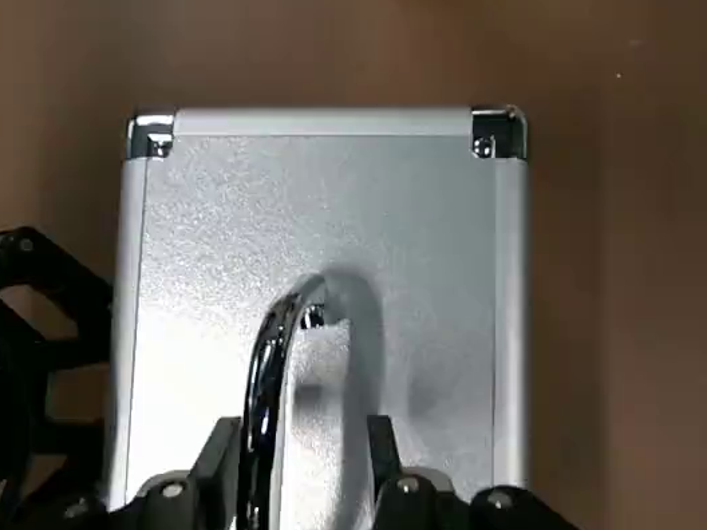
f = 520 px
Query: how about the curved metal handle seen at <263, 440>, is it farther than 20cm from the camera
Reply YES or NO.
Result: NO.
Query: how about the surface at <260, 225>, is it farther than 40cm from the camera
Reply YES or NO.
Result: NO.
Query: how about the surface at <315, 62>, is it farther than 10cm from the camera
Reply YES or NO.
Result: YES.
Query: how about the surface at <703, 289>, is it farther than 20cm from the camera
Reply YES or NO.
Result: YES.
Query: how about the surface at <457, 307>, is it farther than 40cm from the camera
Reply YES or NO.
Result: NO.
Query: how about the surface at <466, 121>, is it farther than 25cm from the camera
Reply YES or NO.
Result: NO.
